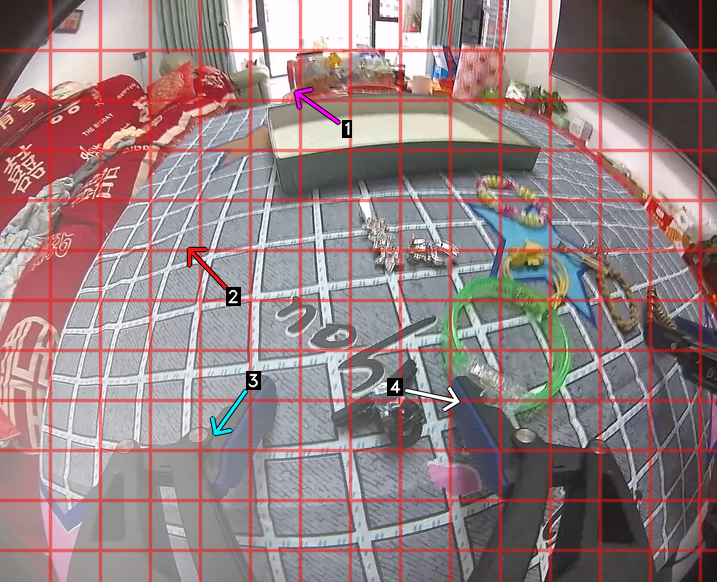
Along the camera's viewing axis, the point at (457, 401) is 0.103m out.
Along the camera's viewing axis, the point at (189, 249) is 0.179m out.
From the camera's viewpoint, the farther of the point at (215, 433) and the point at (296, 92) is the point at (296, 92).
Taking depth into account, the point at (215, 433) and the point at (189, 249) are 0.161m apart.
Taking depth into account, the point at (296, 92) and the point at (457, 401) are 1.324m apart.
